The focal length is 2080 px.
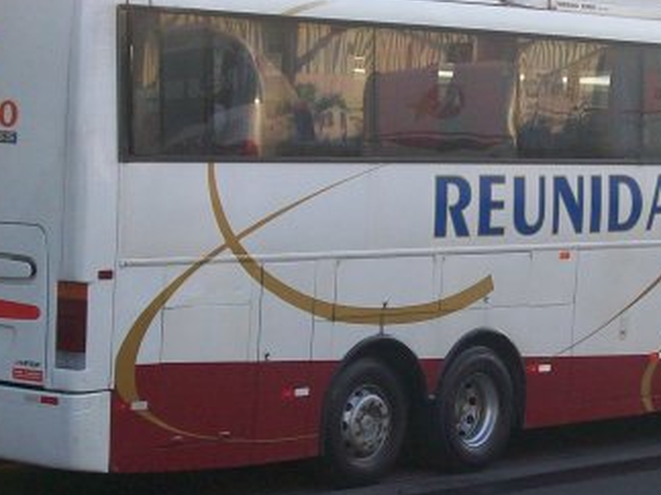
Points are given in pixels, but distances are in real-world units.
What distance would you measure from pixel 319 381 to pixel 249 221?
131 centimetres

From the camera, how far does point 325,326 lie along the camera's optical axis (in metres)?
14.3

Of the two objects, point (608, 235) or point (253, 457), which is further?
point (608, 235)

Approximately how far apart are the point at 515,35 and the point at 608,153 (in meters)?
1.36

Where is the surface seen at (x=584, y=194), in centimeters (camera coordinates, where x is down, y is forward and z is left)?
(-41, 1620, -199)

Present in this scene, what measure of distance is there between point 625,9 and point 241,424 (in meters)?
5.37

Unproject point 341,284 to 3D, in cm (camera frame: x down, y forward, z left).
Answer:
(25, 1444, -8)

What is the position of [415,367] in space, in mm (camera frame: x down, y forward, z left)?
(872, 15068, -614)

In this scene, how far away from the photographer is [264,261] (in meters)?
13.9

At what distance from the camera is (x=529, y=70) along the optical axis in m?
15.8

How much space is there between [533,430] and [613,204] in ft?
8.94

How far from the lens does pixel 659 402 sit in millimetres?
17103

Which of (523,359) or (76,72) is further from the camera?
(523,359)

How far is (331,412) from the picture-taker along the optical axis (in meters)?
14.4

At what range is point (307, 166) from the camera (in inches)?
559

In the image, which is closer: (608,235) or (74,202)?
(74,202)

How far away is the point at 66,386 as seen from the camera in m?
12.8

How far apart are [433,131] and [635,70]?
7.87ft

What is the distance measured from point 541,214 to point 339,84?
2.28 m

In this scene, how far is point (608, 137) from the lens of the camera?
16386 mm

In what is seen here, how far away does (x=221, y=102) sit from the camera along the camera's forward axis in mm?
13644
